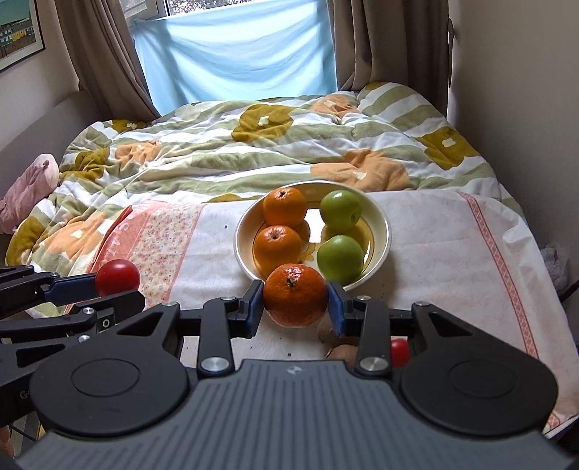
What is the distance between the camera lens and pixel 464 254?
315mm

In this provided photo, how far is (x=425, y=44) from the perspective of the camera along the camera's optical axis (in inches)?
40.27

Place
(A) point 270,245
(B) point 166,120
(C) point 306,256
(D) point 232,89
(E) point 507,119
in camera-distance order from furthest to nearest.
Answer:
1. (D) point 232,89
2. (B) point 166,120
3. (E) point 507,119
4. (C) point 306,256
5. (A) point 270,245

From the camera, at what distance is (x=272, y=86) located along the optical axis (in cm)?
142.9

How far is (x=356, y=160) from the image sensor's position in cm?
81.0

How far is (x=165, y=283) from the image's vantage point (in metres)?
0.344

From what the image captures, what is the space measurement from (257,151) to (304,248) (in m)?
0.616

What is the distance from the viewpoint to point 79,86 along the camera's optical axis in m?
1.158

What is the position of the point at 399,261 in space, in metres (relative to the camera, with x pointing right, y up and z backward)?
(0.137, -0.050, -0.327)

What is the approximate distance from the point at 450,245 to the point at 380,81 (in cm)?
105.2

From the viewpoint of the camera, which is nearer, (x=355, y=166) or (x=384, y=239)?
(x=384, y=239)

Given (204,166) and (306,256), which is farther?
(204,166)

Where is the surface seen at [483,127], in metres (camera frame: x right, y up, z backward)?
(0.842, 0.418, -0.920)

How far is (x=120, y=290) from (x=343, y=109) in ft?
3.753

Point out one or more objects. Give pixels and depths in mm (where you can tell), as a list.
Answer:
- cream bowl [383,224]: 335 mm
- pink plush toy [28,184]
- small red tomato [400,353]: 204 mm
- flowered quilt [253,144]: 948 mm
- orange [295,295]: 122 mm

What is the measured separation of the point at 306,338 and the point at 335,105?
1058 millimetres

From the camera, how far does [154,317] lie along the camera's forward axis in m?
0.080

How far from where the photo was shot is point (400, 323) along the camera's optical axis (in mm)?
86
